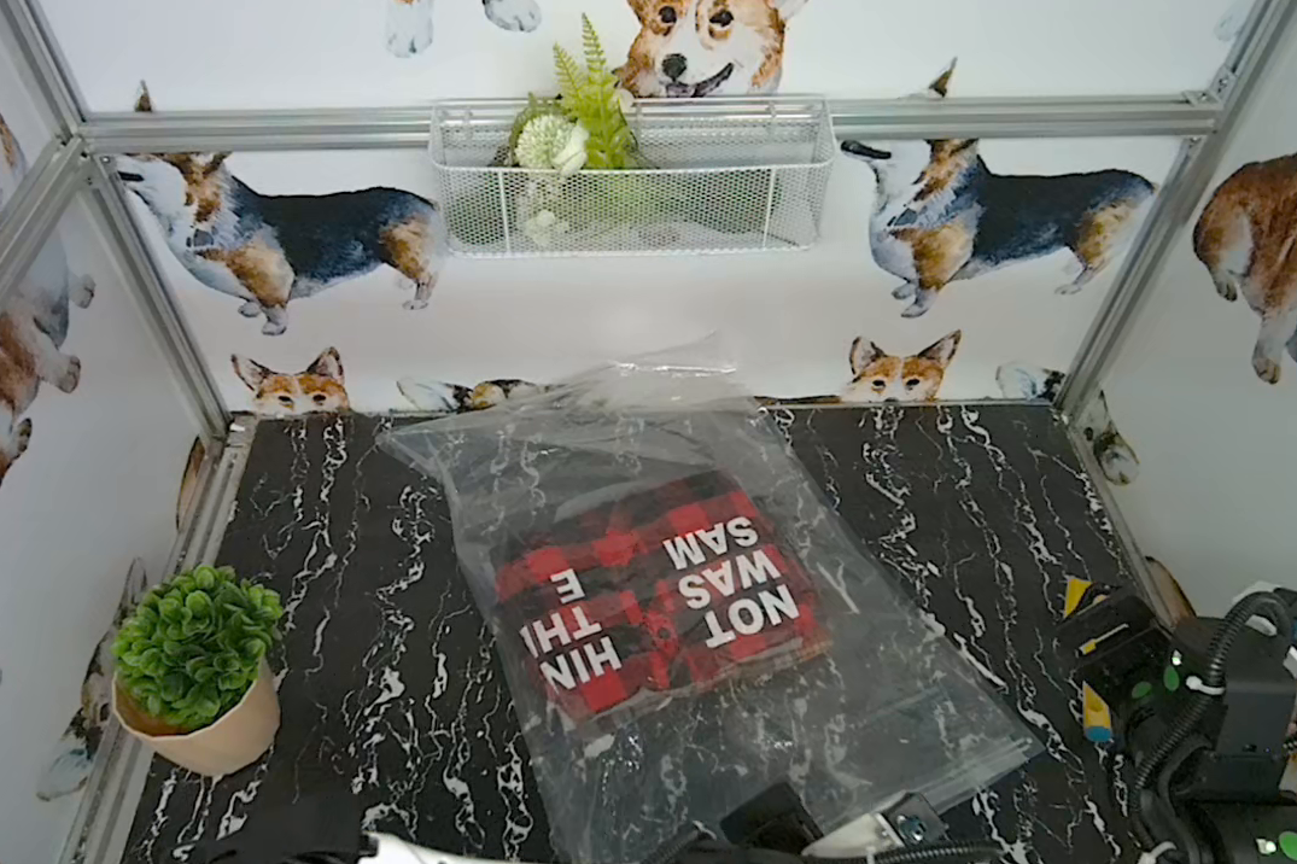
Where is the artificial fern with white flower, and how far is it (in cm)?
(583, 134), 83.3 cm
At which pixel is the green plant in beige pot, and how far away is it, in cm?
(194, 669), 82.1 cm
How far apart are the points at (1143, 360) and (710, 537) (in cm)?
63.4
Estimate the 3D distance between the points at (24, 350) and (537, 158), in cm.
52.4
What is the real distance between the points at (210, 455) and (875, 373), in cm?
93.4
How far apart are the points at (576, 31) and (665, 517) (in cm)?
48.8
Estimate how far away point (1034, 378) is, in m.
1.266
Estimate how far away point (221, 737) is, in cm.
82.6
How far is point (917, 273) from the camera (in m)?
1.132
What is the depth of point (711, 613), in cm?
93.0
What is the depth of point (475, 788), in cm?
90.5
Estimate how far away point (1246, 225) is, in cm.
95.1
